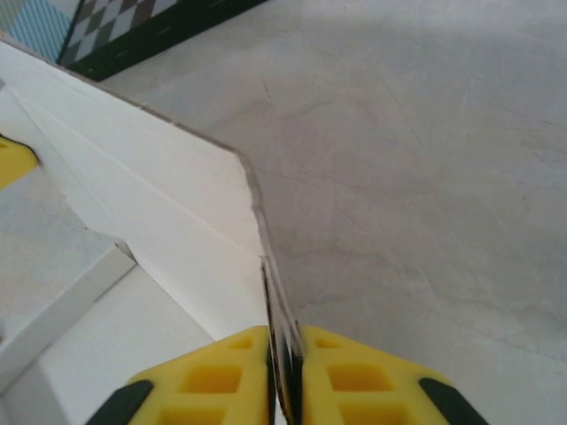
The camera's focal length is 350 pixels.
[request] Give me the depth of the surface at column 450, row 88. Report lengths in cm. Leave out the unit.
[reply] 20.6
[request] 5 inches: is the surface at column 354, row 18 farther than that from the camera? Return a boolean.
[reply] True
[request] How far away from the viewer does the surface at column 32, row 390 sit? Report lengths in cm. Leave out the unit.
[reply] 27.9
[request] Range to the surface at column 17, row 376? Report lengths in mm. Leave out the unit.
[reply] 290
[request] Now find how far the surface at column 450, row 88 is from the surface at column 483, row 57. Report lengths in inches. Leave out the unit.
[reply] 0.9
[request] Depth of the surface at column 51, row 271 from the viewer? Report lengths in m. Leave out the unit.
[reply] 0.391
